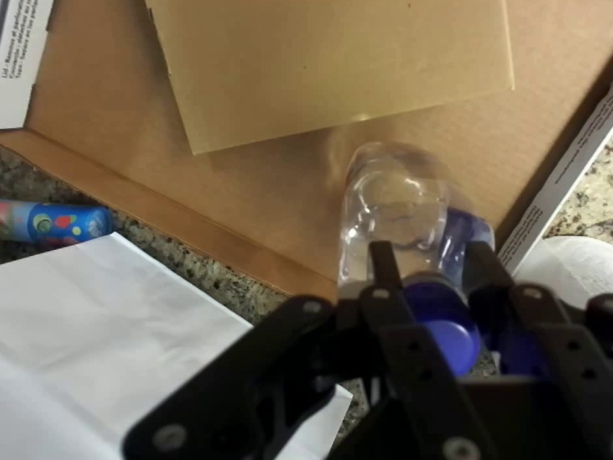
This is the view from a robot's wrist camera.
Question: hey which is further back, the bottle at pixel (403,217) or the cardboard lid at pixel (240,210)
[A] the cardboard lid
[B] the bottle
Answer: [A] the cardboard lid

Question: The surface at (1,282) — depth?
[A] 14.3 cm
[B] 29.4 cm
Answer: [B] 29.4 cm

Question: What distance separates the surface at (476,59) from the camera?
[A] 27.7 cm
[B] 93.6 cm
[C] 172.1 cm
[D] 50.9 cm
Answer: [A] 27.7 cm

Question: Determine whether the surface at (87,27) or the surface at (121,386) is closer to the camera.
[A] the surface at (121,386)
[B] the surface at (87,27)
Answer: [A] the surface at (121,386)

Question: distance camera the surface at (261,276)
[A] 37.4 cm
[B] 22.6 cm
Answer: [A] 37.4 cm

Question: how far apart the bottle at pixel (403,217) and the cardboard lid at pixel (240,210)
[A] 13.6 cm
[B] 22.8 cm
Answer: [B] 22.8 cm

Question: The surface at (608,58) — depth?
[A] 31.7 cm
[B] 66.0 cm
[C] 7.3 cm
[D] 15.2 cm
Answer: [A] 31.7 cm

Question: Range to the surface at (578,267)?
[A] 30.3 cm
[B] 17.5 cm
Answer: [A] 30.3 cm

